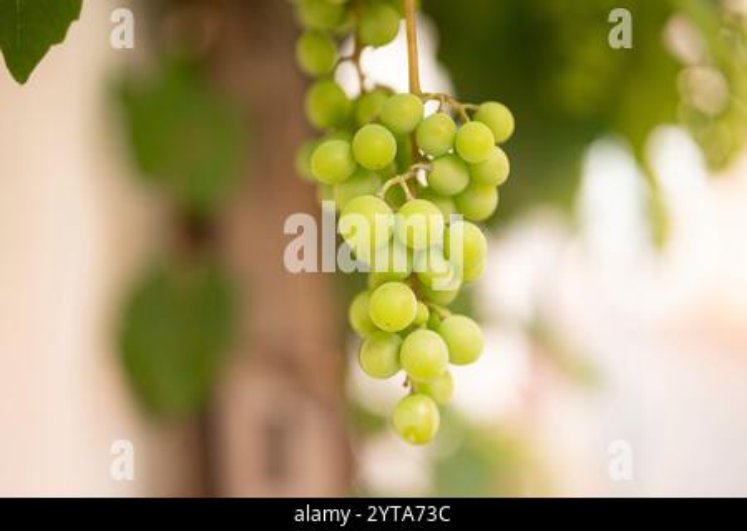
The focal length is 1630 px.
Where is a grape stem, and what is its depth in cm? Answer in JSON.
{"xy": [452, 103], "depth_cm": 46.7}
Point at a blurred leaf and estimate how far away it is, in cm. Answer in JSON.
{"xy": [185, 133], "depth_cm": 87.5}
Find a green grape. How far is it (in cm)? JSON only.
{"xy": [366, 224], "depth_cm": 45.0}
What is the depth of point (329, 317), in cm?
88.5
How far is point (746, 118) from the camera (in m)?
0.682
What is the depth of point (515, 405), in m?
1.170
